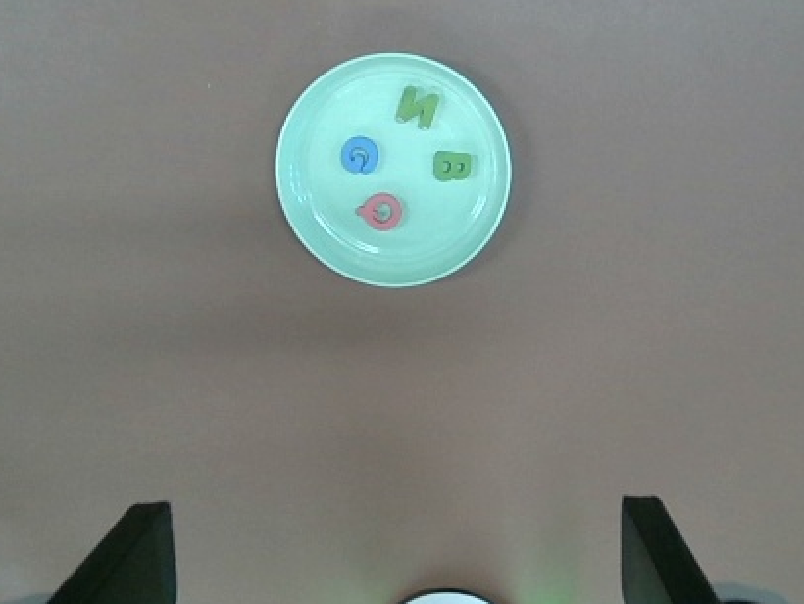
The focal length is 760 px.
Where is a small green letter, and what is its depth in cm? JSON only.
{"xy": [414, 106], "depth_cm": 64.8}
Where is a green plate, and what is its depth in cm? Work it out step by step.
Pixel: (393, 150)
Opposite edges: (394, 53), (394, 287)
Size in the image = 287 - 53 = 234 px
Actual size ≈ 19.9 cm
Distance from the camera = focal length * actual size / size in the image = 760 * 19.9 / 234 = 64.6 cm
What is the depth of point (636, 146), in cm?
65.0
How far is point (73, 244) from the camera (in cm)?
69.1
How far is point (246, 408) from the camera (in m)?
0.718
